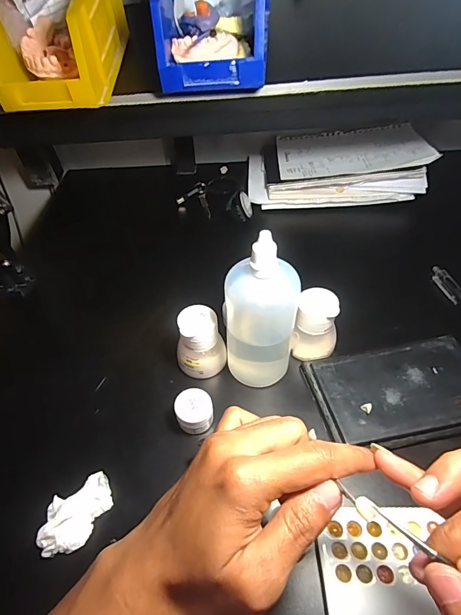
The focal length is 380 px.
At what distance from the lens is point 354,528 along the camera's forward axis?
0.277 m

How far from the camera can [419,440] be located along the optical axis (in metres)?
0.326

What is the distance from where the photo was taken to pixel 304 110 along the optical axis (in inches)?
24.81

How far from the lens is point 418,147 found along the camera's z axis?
57.1 centimetres

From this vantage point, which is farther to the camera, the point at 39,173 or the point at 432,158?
the point at 39,173

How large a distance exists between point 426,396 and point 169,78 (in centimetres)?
37.9

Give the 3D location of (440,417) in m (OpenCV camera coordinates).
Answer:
(0.176, 0.094, 0.331)

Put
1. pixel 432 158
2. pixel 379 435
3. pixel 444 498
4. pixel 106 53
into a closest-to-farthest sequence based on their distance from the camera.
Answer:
pixel 444 498, pixel 379 435, pixel 106 53, pixel 432 158

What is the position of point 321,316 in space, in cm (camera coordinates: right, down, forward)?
(8.1, 0.9, 35.1)

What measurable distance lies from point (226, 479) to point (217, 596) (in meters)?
0.052

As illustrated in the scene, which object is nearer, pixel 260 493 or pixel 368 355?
pixel 260 493

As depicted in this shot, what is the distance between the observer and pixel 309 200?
564 millimetres

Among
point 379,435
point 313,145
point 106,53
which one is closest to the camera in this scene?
point 379,435

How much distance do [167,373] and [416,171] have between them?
43.4cm

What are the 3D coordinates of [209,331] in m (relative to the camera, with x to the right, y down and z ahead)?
(-0.020, 0.023, 0.343)

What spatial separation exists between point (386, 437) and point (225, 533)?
198 mm

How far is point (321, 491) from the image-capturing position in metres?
0.194

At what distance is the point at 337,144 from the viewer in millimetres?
618

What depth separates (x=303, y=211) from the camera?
22.54 inches

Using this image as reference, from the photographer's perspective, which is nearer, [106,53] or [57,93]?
[57,93]

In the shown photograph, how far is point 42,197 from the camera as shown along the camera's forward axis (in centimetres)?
70.5

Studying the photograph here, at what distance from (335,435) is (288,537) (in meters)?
0.160

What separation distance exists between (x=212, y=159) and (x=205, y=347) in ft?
1.410
